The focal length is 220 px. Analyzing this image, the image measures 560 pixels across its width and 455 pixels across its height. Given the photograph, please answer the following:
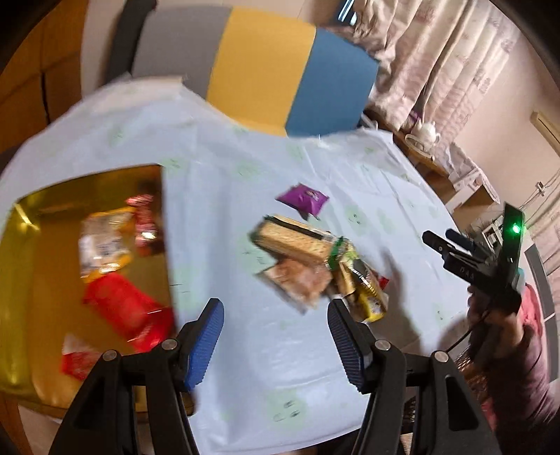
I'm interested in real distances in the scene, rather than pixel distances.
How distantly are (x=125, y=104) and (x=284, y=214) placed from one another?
1.787 ft

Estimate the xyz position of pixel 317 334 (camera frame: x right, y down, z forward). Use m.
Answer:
(0.051, 0.106, 0.237)

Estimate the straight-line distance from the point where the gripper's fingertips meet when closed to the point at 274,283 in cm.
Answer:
12.5

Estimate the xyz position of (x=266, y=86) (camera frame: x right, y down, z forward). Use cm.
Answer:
(-3.7, -68.4, 75.0)

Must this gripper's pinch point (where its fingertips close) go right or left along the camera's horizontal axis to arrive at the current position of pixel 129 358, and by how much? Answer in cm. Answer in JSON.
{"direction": "left", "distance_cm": 5.9}

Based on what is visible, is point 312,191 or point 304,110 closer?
point 312,191

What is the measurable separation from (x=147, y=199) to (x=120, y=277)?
11.1 centimetres

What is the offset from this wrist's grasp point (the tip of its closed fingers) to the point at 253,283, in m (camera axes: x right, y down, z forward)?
(-0.025, 0.010, 0.116)

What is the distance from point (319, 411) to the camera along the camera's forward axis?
18.4cm

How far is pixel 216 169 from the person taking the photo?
32.9 centimetres

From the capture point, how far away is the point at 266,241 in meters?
0.266

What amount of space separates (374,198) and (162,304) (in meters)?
0.466

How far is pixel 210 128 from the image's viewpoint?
1.267 ft

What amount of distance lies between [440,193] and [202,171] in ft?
6.253

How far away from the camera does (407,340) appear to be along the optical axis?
0.894 ft

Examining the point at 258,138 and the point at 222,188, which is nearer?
the point at 222,188

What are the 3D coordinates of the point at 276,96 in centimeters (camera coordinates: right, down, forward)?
(0.7, -65.9, 79.1)

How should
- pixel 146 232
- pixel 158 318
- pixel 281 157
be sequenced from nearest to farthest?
1. pixel 158 318
2. pixel 146 232
3. pixel 281 157

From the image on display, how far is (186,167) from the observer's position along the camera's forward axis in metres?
0.309

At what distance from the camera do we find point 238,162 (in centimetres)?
35.5

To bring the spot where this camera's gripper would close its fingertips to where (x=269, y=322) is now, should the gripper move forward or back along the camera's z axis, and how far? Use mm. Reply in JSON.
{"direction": "forward", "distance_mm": 96}

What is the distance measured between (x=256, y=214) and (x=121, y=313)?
0.715ft

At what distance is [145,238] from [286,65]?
915mm

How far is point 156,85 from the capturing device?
502 mm

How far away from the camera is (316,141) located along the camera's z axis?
81.8 cm

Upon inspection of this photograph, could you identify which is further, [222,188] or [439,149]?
[439,149]

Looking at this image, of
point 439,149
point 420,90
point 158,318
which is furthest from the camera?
point 439,149
